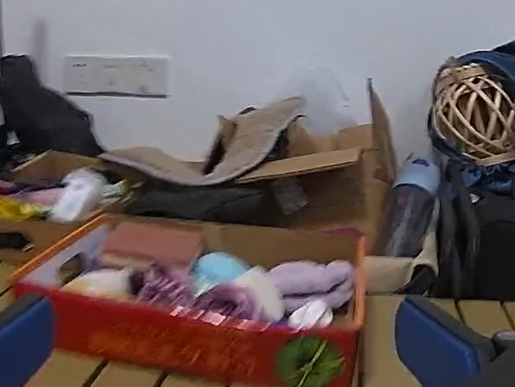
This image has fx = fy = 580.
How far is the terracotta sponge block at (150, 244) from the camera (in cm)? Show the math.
Real span ≈ 10.7 cm
Edge pixels: (105, 243), (202, 247)
Span in the image = √((202 − 105)² + (247 − 243)²) = 97 px
Distance = focal length × real span / span in the image = 580 × 10.7 / 97 = 64.0 cm
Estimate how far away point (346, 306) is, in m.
0.602
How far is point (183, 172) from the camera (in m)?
0.842
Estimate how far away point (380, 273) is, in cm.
69.3
